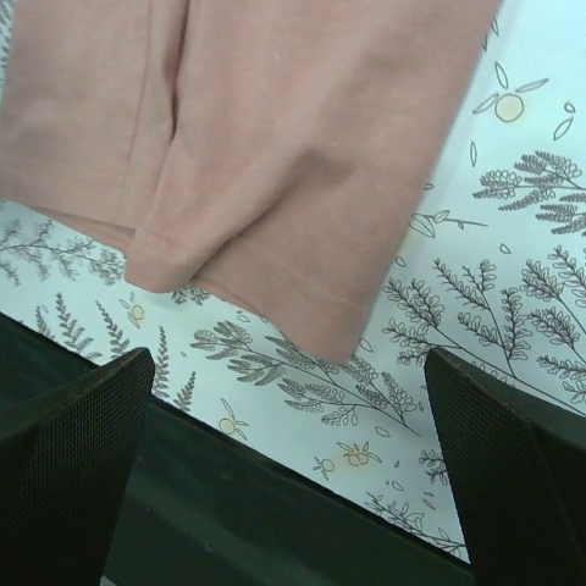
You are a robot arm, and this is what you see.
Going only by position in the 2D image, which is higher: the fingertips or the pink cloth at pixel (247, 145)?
The pink cloth at pixel (247, 145).
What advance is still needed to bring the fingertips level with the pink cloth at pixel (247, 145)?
Approximately 10.1 cm.
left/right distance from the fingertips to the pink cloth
Left: 1.8 cm.
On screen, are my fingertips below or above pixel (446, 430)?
Above.
